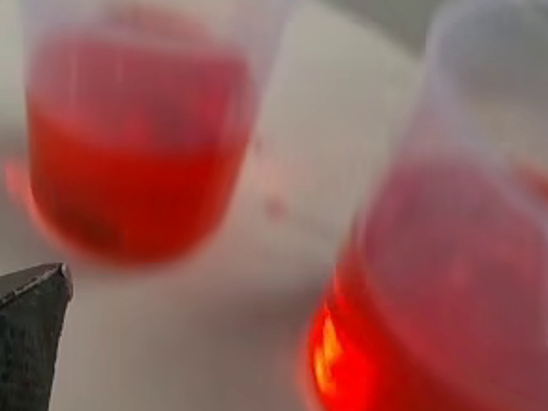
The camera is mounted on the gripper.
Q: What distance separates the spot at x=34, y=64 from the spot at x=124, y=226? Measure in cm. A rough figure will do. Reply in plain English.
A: I'd say 5 cm.
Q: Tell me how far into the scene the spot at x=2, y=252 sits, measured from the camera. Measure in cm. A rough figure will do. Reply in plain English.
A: It's roughly 22 cm from the lens.
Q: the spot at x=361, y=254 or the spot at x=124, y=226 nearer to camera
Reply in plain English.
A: Going with the spot at x=361, y=254.
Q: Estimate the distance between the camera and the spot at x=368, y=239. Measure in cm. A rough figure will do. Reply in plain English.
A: Looks like 17 cm.
